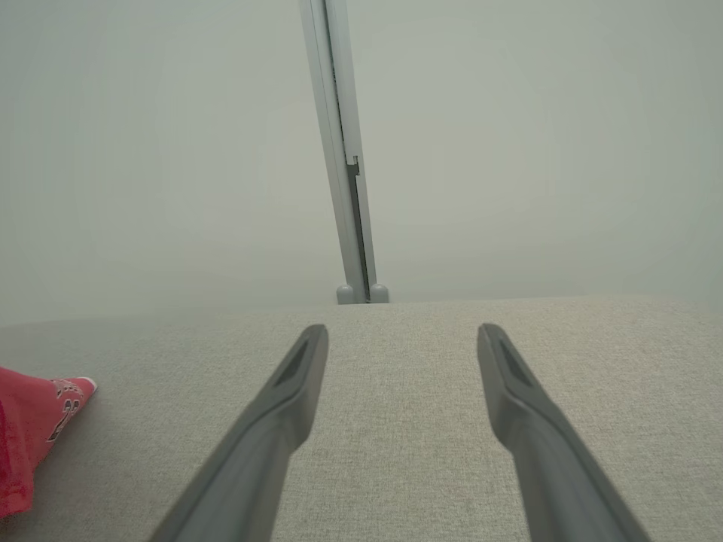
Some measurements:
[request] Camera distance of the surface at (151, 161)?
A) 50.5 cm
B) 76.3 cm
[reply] B)
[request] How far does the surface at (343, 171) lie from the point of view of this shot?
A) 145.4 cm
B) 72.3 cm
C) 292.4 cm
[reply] B)
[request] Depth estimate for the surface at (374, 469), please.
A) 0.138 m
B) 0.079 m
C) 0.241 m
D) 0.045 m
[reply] C)
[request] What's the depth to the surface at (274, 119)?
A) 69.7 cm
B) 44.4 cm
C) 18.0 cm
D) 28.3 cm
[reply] A)
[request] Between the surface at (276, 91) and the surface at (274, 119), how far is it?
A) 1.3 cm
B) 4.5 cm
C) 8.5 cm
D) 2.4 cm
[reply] B)
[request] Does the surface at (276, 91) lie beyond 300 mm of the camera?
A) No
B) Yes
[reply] B)
